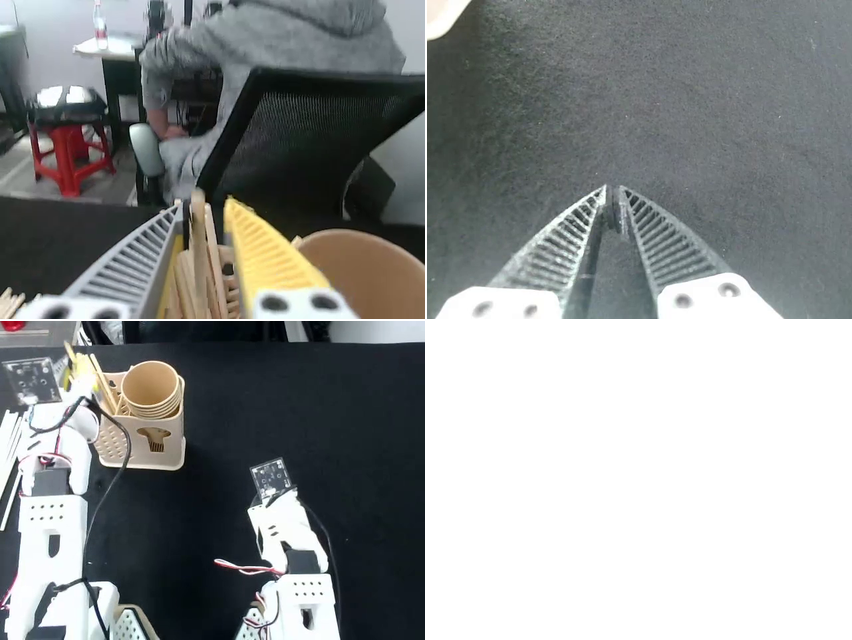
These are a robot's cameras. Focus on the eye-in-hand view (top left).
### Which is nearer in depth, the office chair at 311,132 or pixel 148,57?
The office chair at 311,132

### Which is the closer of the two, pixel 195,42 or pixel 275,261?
Pixel 275,261

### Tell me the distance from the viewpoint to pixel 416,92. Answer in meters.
0.459 m

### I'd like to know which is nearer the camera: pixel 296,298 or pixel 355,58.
Pixel 296,298

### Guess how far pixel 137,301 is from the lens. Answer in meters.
0.077 m

